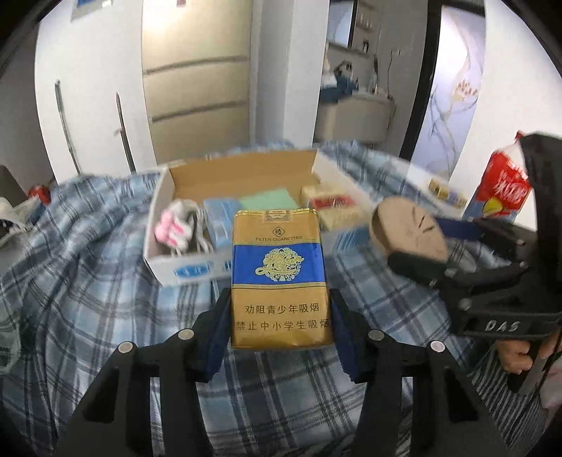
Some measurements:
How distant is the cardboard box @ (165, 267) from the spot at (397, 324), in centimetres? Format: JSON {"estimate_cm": 21.1}
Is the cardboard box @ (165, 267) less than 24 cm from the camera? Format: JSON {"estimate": true}
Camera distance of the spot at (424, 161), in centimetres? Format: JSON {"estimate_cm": 158.0}
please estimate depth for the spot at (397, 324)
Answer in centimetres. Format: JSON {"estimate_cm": 16.7}
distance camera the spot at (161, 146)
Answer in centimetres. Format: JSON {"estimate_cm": 88.8}
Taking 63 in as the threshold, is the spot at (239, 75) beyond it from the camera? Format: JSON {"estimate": false}
